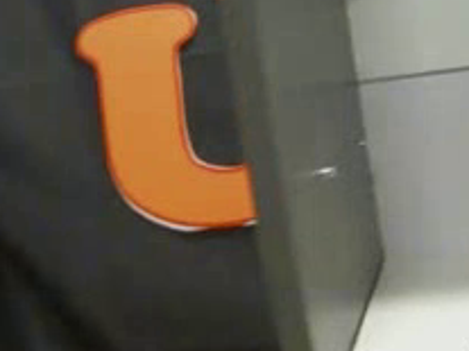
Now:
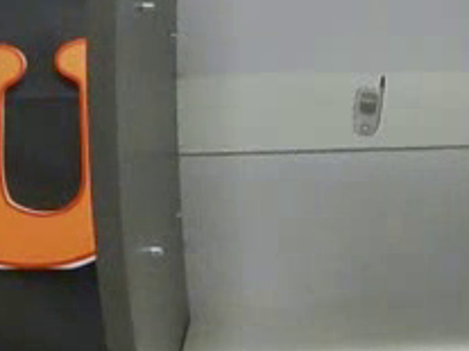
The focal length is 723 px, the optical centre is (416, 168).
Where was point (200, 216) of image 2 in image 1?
[390, 148]
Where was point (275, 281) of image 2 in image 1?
out of view
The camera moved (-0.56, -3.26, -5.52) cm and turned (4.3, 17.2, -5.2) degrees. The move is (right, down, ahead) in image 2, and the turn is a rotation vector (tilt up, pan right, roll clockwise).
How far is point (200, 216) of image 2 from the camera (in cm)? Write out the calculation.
Match in image 1: (390, 148)
Lens distortion: too large to triangulate
Depth by eye ≈ 60.8 cm
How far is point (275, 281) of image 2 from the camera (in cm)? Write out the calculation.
Match in image 1: out of view, so can't triangulate
Depth by eye ≈ 62.9 cm
